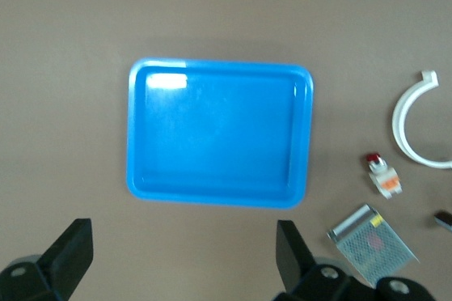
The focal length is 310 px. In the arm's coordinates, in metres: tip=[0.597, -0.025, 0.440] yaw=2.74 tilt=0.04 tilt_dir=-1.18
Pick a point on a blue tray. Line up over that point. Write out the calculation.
Blue tray: pixel (218, 129)
Where the gripper would land: (205, 137)
Error right in the picture ≈ 0.026 m
Error up in the picture ≈ 0.013 m
Picture right, in the arm's axes = (cos(yaw), sin(yaw)) = (cos(2.74), sin(2.74)) = (-0.920, 0.391)
Picture up, in the arm's axes = (-sin(yaw), cos(yaw)) = (-0.391, -0.920)
Move = error right × picture right + error up × picture up = 0.026 × (-0.920, 0.391) + 0.013 × (-0.391, -0.920) = (-0.029, -0.002) m
Goal = tip + move = (0.597, -0.025) + (-0.029, -0.002) = (0.568, -0.027) m
Distance to move = √((-0.029)² + (-0.002)²) = 0.029 m
Lined up to begin with (within 0.02 m)? 0.029 ≥ 0.02, so no
